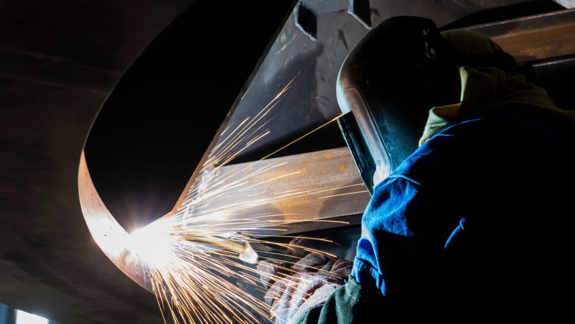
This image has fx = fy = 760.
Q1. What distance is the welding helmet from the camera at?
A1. 4.3 feet

